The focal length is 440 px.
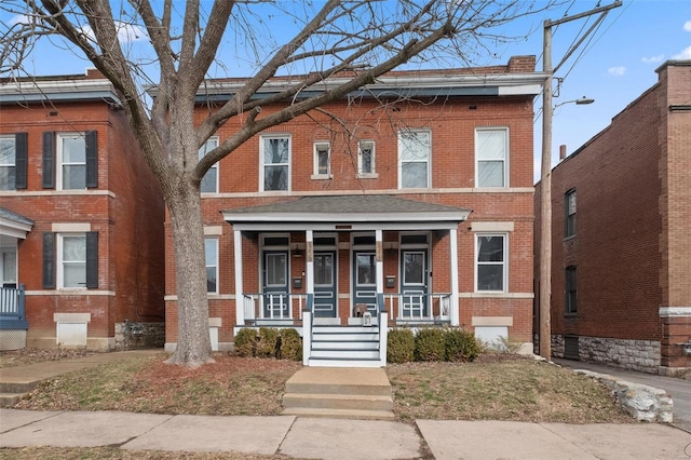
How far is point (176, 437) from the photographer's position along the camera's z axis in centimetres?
552

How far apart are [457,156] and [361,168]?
2.71 m

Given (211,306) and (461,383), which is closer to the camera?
(461,383)

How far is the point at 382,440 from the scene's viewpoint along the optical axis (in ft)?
18.4

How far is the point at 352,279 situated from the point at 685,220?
29.8 ft

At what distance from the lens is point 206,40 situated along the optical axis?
27.5 feet

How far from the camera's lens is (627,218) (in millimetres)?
14094

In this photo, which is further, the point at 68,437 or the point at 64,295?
the point at 64,295

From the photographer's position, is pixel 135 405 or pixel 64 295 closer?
pixel 135 405

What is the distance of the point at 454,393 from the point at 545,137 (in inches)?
276

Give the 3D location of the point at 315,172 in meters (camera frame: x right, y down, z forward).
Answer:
(-0.85, -1.66, 12.78)

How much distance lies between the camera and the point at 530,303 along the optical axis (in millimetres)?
12117

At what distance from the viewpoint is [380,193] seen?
12.5 metres

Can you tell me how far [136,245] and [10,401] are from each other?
25.3ft

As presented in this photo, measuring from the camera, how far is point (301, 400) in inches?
271

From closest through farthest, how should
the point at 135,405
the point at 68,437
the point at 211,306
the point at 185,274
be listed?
the point at 68,437, the point at 135,405, the point at 185,274, the point at 211,306

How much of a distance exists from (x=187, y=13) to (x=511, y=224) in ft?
30.6

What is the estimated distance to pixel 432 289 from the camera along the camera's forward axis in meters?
12.2

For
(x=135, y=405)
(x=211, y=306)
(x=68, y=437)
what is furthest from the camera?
(x=211, y=306)

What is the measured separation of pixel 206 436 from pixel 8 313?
10167 mm

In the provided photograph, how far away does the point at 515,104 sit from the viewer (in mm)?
12328

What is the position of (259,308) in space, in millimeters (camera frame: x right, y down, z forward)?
(-2266, 2067, 11734)

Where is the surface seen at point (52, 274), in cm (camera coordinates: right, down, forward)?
(-846, 129, 1282)
